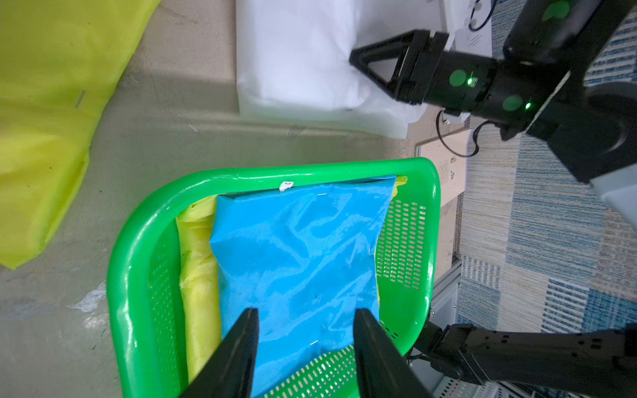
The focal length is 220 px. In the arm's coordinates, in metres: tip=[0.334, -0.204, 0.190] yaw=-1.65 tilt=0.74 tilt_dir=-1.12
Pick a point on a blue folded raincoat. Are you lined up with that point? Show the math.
Blue folded raincoat: at (297, 247)
Going straight down, the gripper lands at: (231, 249)
Error right in the picture ≈ 0.061 m
Error up in the picture ≈ -0.011 m
Picture right, in the arm's axes = (cos(yaw), sin(yaw)) = (cos(-1.65), sin(-1.65)) = (-0.079, -0.997)
Picture up, in the arm's axes = (-sin(yaw), cos(yaw)) = (0.997, -0.079)
Move = error right × picture right + error up × picture up = 0.061 × (-0.079, -0.997) + (-0.011) × (0.997, -0.079) = (-0.016, -0.060) m
New position = tip + move = (0.334, -0.204) + (-0.016, -0.060) = (0.318, -0.264) m
Length of the move = √((-0.016)² + (-0.060)²) = 0.062 m
Lined up (within 0.02 m)? 0.062 ≥ 0.02, so no
